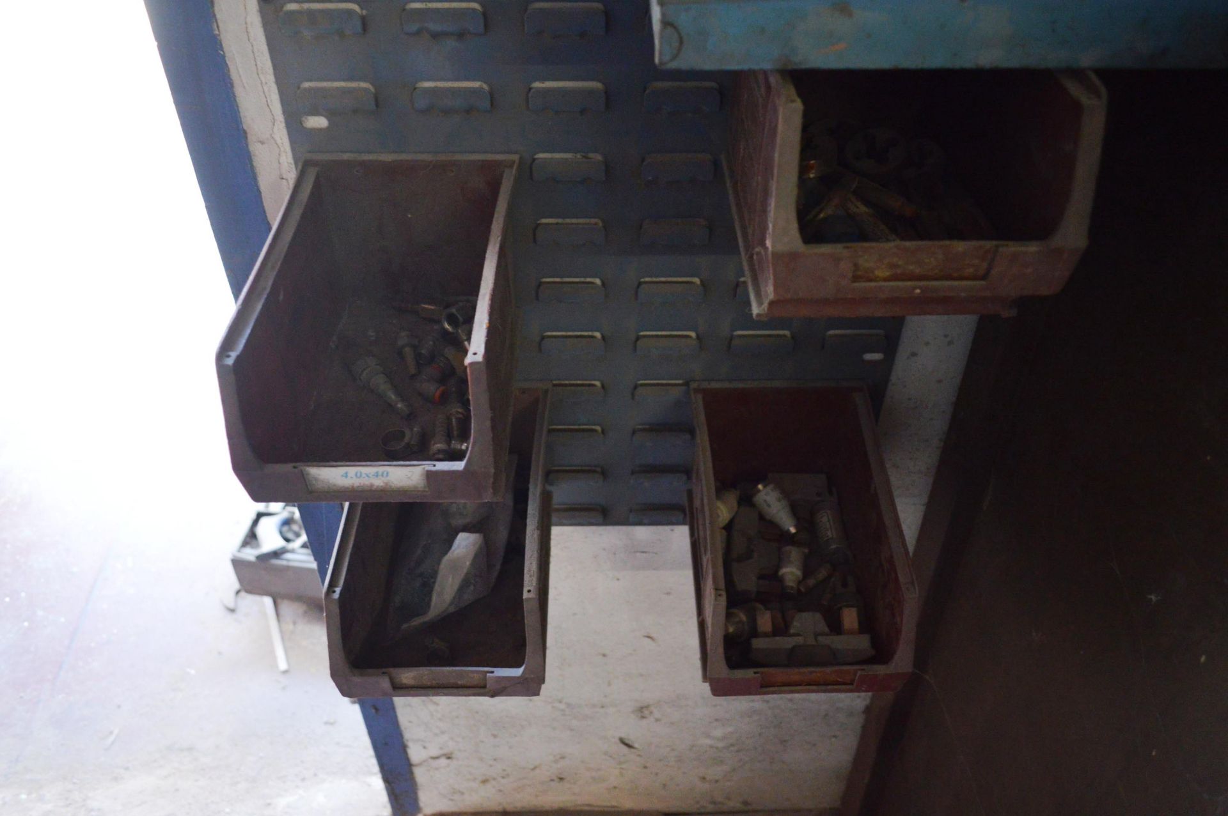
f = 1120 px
Q: Roughly how long would you say the label on bin at pixel (365, 477) is? Tell me briefly.
A: It measures roughly 0.052 metres.
Q: what is distance of the label on bin at pixel (365, 477) to the camera
Tell me briefly.
A: 0.483 metres, roughly.
